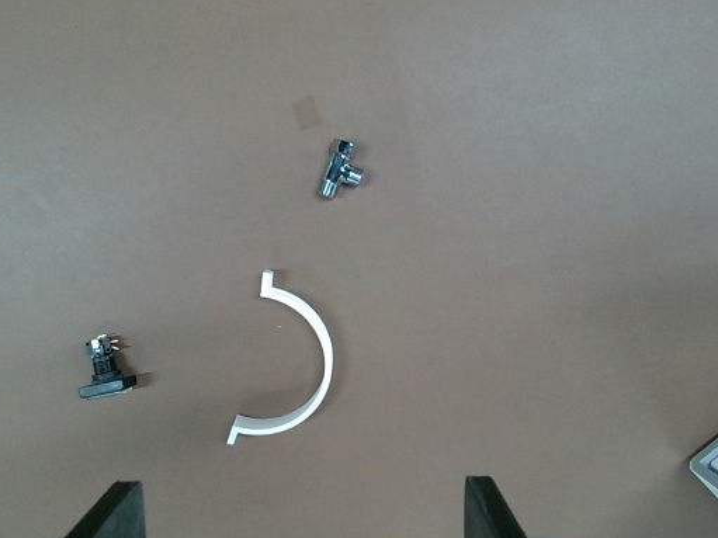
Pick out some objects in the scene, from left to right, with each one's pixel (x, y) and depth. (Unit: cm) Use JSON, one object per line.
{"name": "black metal connector", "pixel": [107, 379], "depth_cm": 57.6}
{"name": "white curved plastic part", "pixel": [242, 424], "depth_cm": 59.0}

